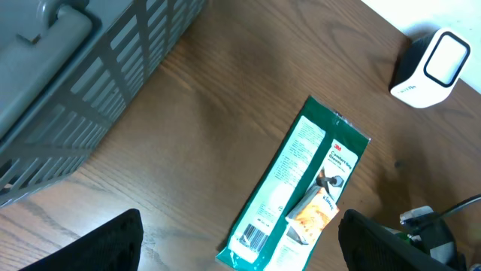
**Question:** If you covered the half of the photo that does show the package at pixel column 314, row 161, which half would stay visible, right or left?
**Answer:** Left.

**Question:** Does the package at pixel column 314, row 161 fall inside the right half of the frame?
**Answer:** Yes.

